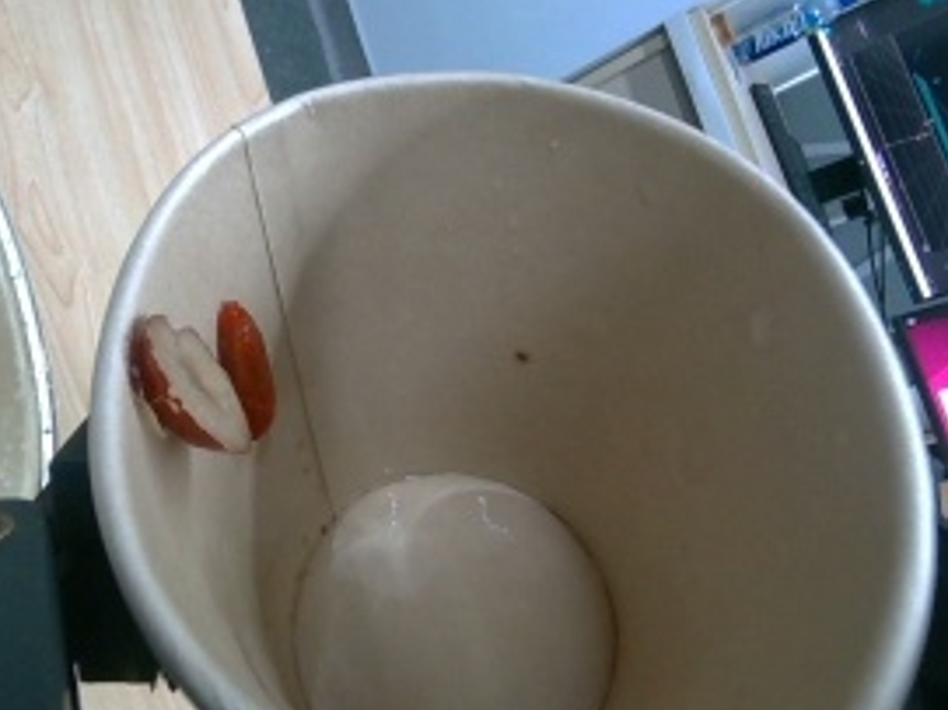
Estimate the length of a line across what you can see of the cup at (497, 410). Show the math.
Actual size ≈ 7.5 cm
Opposite edges: (92, 410), (911, 410)
Size in pixels = 911 - 92 = 819 px
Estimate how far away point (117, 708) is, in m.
0.307
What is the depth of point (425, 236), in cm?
11.3
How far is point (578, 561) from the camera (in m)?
0.144
